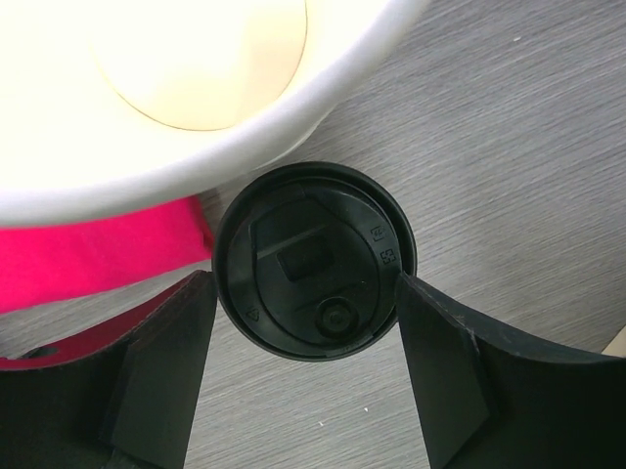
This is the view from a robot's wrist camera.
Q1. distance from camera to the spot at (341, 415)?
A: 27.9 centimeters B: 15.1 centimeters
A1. A

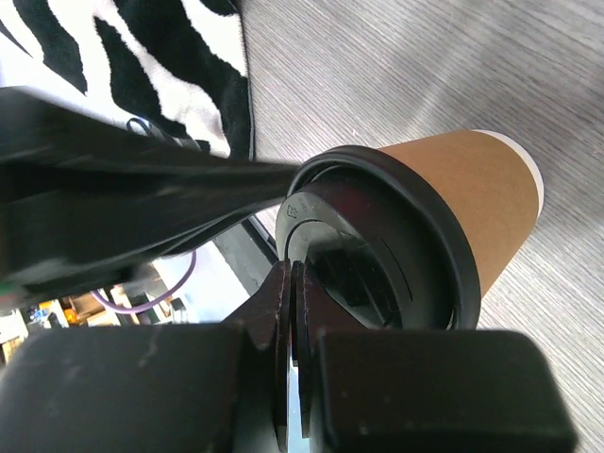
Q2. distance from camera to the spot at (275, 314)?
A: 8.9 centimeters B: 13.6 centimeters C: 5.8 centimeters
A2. A

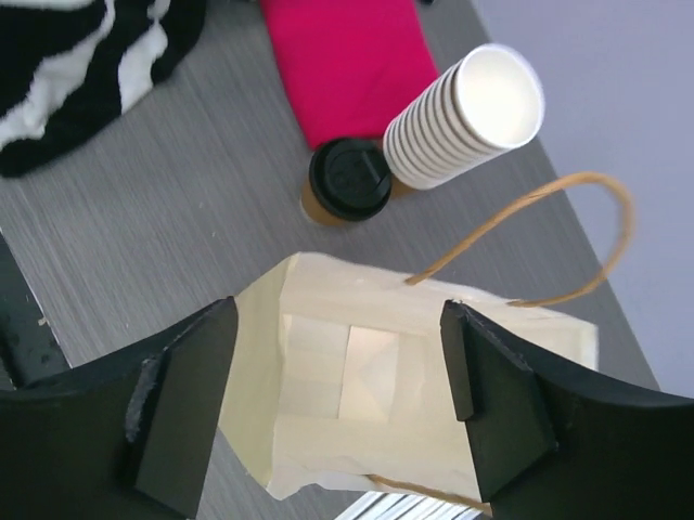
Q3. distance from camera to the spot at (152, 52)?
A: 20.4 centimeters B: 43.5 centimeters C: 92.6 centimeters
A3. B

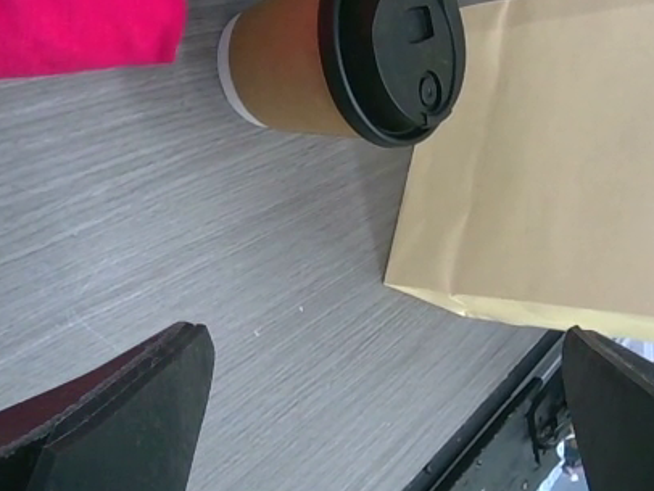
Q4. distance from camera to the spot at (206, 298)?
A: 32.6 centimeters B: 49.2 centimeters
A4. A

